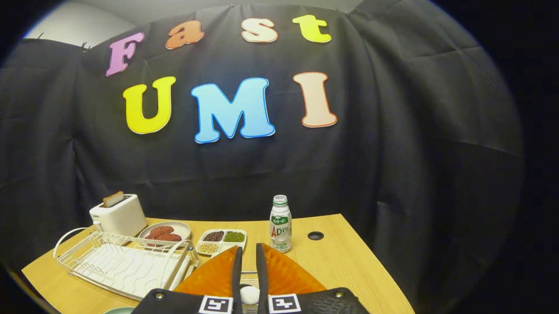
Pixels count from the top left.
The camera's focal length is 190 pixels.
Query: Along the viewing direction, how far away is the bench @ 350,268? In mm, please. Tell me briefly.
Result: 382 mm or so.
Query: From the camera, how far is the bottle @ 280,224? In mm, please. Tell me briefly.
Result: Approximately 458 mm.
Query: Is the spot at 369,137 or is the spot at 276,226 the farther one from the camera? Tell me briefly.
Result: The spot at 369,137.
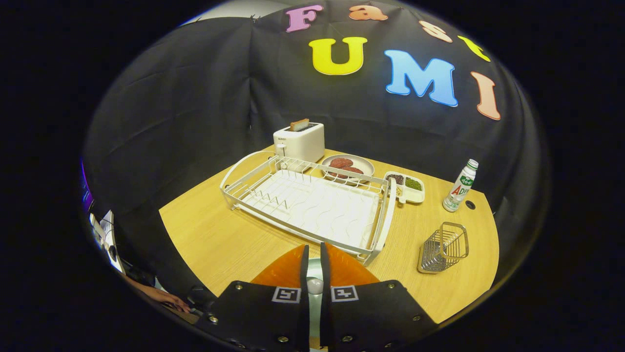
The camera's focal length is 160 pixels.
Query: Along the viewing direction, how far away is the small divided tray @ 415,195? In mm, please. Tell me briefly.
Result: 442 mm or so.
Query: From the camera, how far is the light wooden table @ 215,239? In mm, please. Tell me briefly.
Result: Approximately 305 mm.
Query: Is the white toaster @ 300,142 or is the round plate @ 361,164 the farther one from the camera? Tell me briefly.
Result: The round plate.
